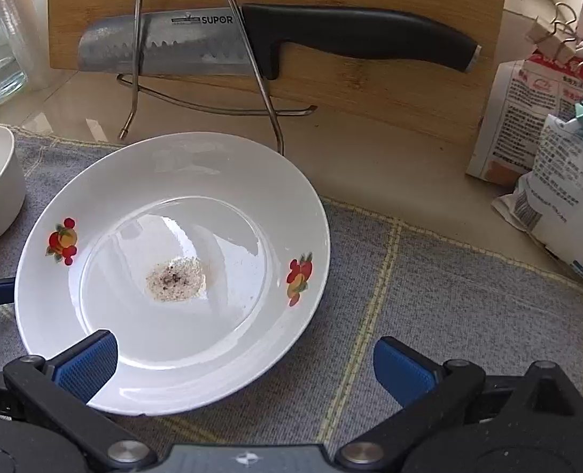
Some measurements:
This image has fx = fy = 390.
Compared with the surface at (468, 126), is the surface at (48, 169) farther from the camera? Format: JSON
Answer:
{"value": true}
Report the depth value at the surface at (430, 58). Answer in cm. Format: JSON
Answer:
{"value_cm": 17.2}
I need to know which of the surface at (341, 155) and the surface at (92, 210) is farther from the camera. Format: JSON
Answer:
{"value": "surface at (341, 155)"}
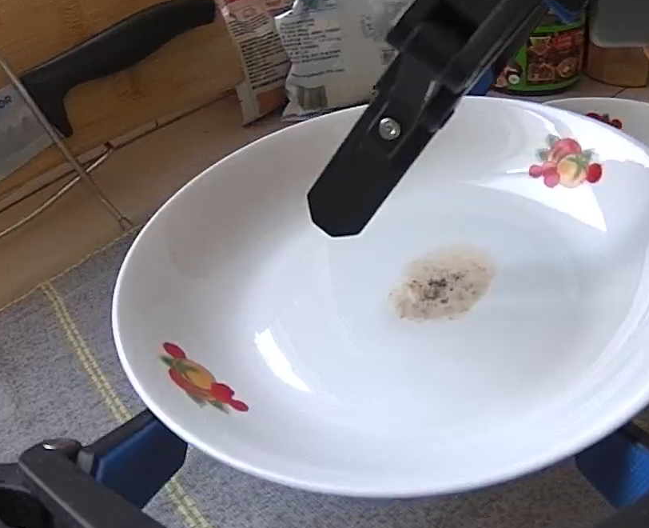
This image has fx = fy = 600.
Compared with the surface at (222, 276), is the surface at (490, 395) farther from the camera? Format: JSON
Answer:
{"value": false}
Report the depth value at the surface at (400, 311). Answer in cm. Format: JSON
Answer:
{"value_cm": 17.7}
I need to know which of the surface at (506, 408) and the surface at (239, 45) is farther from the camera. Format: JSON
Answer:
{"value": "surface at (239, 45)"}
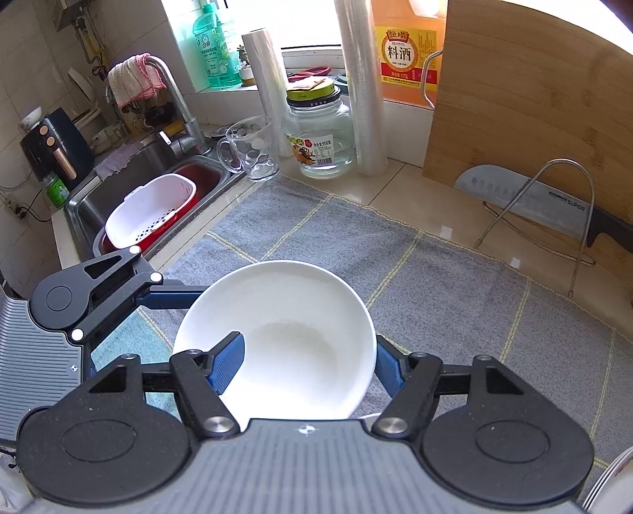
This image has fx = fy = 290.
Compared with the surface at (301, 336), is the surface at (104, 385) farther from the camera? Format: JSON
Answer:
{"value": false}
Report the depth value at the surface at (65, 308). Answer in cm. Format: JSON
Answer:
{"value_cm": 12.0}
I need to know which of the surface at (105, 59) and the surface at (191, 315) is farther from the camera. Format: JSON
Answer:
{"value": "surface at (105, 59)"}
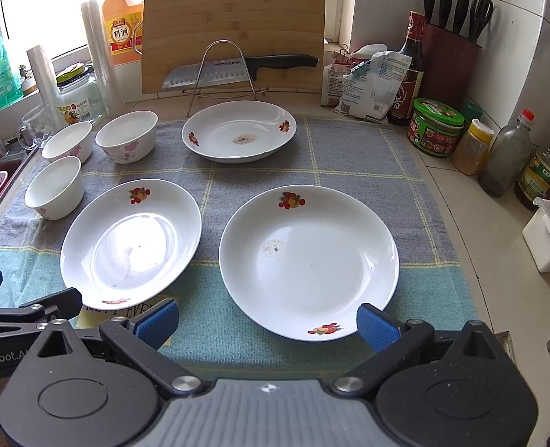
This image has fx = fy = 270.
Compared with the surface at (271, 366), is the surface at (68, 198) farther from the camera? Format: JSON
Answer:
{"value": true}
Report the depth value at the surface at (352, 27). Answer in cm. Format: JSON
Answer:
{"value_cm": 43.7}
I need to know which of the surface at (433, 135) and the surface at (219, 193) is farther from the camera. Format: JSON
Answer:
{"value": "surface at (433, 135)"}
